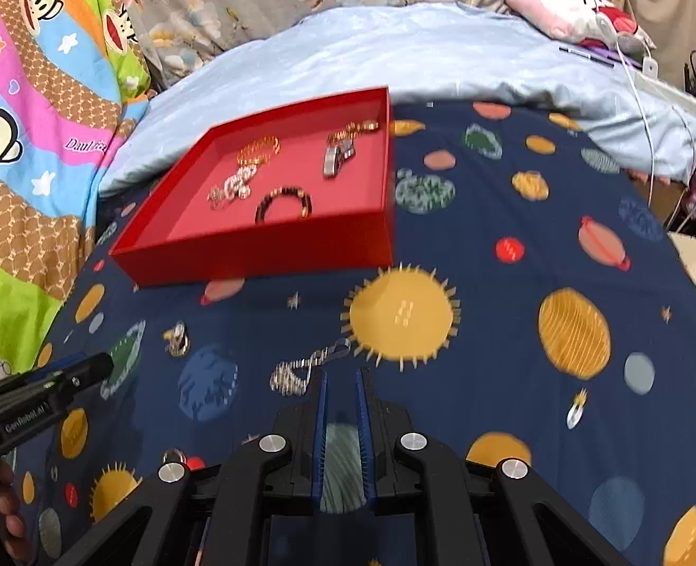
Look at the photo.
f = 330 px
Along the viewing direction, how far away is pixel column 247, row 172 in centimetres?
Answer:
approx. 34.1cm
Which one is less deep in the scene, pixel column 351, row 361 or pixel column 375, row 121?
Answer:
pixel column 351, row 361
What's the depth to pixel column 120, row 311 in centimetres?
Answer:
approx. 26.0cm
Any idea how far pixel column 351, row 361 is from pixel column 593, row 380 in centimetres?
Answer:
approx. 14.1cm
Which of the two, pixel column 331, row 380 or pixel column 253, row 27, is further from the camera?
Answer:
pixel column 253, row 27
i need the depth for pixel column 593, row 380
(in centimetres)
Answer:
approx. 13.7cm
